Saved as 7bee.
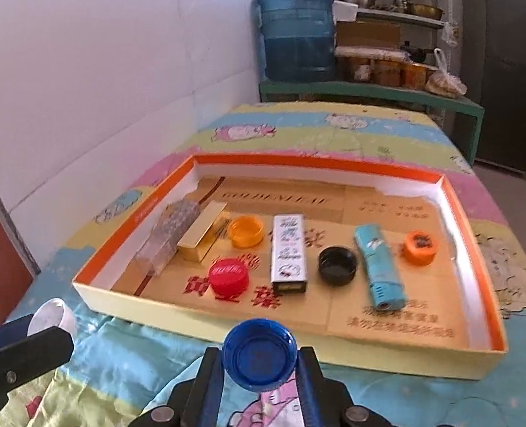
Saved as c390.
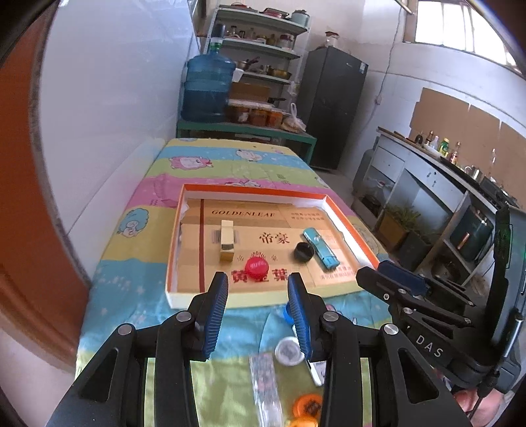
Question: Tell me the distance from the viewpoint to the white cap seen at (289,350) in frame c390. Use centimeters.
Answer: Roughly 17.7 cm.

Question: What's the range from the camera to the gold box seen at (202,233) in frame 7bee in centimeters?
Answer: About 24.7 cm.

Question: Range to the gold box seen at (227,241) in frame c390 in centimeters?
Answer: The camera is 26.6 cm from the gold box seen at (227,241) in frame c390.

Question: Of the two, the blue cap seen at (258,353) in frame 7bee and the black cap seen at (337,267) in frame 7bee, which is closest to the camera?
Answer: The nearer one is the blue cap.

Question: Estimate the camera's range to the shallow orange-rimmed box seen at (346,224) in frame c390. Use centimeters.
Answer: 36.0 cm.

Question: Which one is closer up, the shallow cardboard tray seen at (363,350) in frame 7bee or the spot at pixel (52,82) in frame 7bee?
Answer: The shallow cardboard tray seen at (363,350) in frame 7bee is nearer the lens.

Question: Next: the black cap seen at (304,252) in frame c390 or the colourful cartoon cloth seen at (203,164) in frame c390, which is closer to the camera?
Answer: I'd say the black cap.

